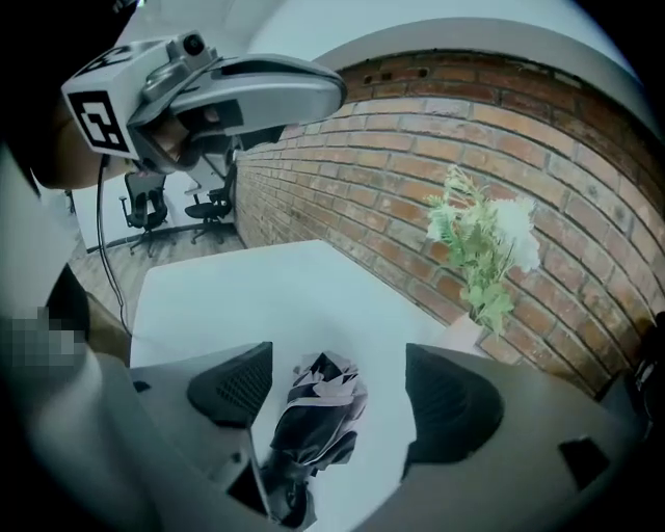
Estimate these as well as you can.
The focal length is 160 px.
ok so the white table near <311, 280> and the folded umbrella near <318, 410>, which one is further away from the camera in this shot the white table
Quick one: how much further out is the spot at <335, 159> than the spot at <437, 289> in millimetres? 153 mm
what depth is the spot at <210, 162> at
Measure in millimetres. 99 mm
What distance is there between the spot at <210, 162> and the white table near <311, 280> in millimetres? 335 mm
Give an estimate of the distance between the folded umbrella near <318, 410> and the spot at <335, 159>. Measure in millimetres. 658 mm
